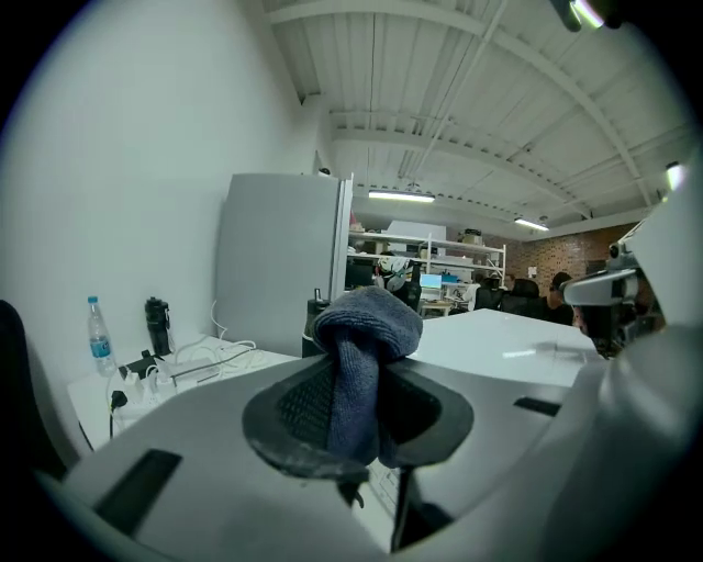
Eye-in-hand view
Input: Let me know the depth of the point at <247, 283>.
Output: 0.621 m.
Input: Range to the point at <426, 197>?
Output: 2.576 m.
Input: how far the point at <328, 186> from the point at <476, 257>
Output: 4.681 m.
